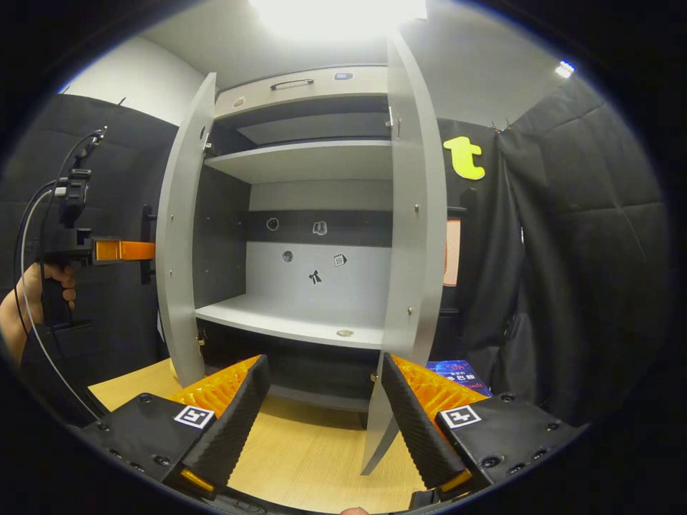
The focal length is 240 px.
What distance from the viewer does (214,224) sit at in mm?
575

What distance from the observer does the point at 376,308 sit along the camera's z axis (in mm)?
723

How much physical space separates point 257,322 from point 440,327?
2.575 feet

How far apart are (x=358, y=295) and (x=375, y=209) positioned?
31.5 centimetres

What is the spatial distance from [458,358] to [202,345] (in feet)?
3.459

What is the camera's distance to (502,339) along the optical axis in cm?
82.2

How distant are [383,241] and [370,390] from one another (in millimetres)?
487

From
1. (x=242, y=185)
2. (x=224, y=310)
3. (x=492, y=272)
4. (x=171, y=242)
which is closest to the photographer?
(x=171, y=242)

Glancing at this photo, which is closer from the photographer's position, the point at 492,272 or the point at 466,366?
the point at 466,366

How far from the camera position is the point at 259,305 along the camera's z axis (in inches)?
26.07

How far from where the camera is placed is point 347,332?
19.43 inches

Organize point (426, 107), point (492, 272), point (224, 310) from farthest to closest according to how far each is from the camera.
point (492, 272) → point (224, 310) → point (426, 107)

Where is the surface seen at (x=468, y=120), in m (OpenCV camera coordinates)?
(0.697, -0.846, 0.908)

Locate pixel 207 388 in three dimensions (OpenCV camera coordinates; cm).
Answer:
(-6.9, 7.7, 8.6)

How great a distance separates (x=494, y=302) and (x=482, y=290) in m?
0.088

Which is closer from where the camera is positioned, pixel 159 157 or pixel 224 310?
pixel 224 310

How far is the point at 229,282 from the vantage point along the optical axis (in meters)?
0.672

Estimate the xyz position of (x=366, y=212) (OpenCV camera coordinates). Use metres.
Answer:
(0.072, -0.163, 0.716)

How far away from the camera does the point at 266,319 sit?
534 mm

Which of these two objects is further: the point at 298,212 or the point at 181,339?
the point at 298,212

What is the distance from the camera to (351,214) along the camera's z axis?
2.379ft

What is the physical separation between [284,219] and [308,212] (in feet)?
0.290

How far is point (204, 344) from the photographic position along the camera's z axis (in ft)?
1.639
